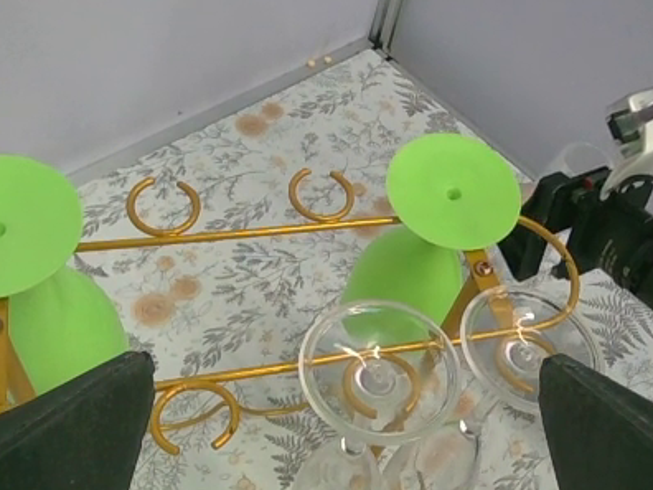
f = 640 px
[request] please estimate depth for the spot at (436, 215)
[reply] 339 millimeters.
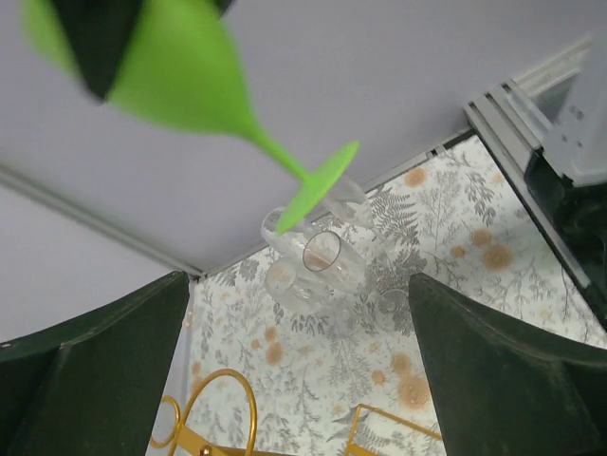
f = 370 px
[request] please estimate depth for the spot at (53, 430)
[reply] 71 millimeters.
